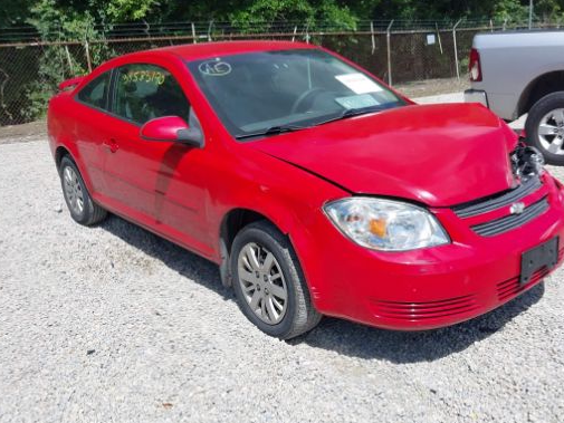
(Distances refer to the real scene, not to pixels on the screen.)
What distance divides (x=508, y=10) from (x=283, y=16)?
51.1 feet

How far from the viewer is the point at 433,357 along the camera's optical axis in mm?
3390

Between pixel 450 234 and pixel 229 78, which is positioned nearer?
pixel 450 234

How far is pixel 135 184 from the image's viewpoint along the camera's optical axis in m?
4.60

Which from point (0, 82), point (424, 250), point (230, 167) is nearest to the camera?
point (424, 250)

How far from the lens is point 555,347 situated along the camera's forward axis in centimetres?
340

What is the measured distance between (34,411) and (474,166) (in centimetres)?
254

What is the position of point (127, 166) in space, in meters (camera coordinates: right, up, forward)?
(-1.13, 0.33, 4.65)

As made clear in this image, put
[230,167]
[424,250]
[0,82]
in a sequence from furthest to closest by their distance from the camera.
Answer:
[0,82] > [230,167] > [424,250]

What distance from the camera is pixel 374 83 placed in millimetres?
4794

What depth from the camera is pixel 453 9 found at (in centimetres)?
2990

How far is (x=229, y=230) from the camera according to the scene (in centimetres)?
381

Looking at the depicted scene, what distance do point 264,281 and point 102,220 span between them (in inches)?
110

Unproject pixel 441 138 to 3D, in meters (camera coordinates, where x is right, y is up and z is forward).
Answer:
(0.87, 0.40, 3.50)

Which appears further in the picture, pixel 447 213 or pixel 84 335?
pixel 84 335

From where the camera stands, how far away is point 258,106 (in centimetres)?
404

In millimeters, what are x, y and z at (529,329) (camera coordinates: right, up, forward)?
(1396, -667, 3595)

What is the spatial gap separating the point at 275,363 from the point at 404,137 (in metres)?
1.43

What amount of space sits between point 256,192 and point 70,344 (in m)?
1.47

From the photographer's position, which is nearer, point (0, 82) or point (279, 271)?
point (279, 271)

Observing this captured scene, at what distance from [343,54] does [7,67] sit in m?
10.2

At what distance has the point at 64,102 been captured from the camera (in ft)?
19.0

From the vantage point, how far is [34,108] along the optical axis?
16.6 metres
